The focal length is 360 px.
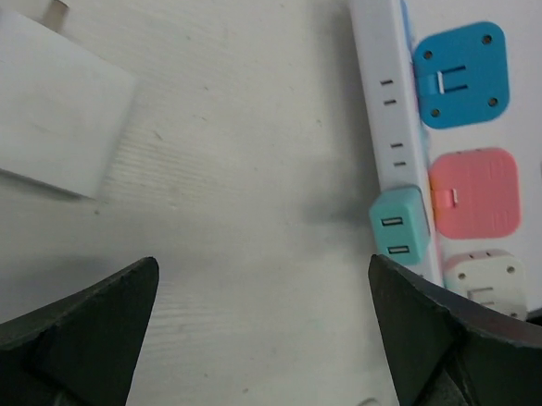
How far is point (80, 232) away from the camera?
172 millimetres

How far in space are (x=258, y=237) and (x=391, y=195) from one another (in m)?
0.09

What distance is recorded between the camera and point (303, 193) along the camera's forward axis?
253 millimetres

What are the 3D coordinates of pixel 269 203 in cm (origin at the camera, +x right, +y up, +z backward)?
(-0.1, 0.0, -23.6)

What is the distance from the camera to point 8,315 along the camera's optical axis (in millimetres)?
157

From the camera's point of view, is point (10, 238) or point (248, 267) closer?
point (10, 238)

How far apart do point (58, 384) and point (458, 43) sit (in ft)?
0.85

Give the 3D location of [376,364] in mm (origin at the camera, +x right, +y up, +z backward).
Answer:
(92, -141, -310)

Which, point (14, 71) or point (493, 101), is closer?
point (14, 71)

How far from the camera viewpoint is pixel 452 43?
0.737 ft

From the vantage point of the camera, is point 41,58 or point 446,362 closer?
point 446,362

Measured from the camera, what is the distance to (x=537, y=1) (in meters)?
0.51

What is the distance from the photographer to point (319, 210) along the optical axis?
263 millimetres

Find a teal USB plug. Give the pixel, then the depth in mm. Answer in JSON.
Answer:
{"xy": [400, 231], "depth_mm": 211}

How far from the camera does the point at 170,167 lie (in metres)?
0.20

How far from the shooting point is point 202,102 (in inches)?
8.13

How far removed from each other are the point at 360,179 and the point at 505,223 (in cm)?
10.6

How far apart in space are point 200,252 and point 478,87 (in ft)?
0.66
